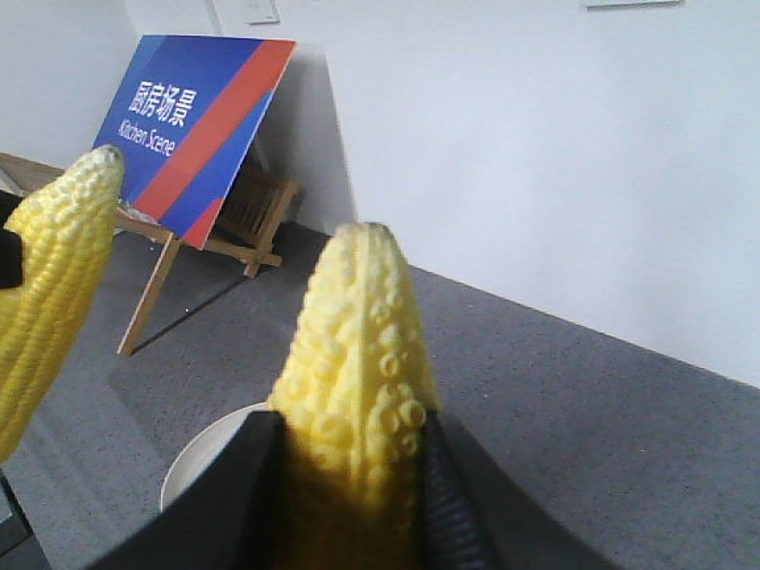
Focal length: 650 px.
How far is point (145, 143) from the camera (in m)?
1.09
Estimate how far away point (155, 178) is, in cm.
102.4
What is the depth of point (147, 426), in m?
0.82
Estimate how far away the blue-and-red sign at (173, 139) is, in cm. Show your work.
Actual span ≈ 29.3 cm
Edge pixels: (141, 210), (220, 37)
Span in pixels = √((220 - 141)² + (210 - 37)²) = 190 px
Distance from the camera = focal length × actual span / span in pixels = 650 × 29.3 / 190 = 100.2 cm
